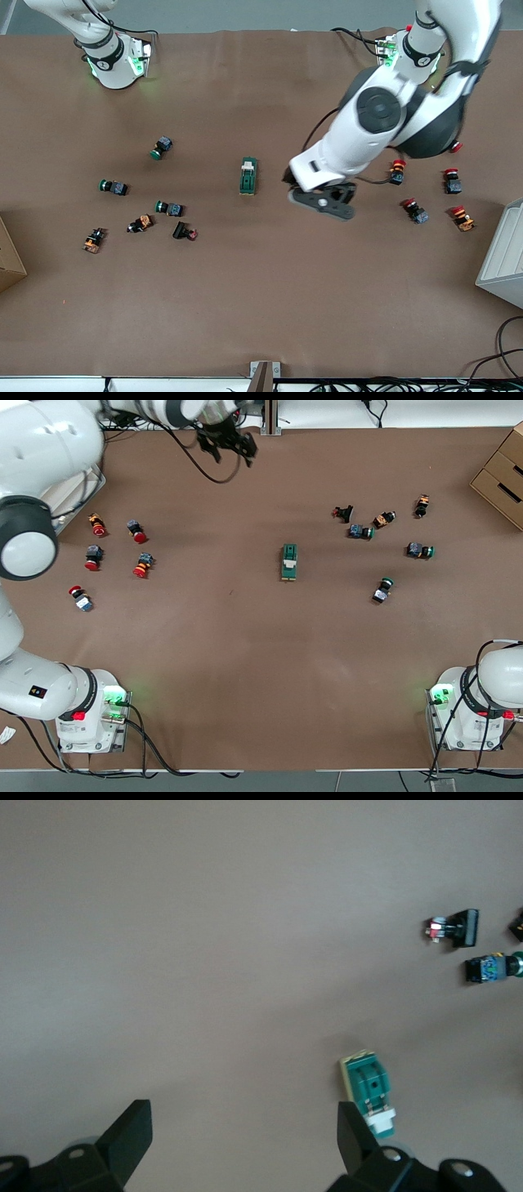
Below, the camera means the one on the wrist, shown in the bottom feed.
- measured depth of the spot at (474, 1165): 9.6 centimeters.
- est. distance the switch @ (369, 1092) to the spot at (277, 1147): 15.1 centimeters.
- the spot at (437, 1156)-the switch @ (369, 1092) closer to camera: The switch @ (369, 1092).
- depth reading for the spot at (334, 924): 43.4 centimeters.
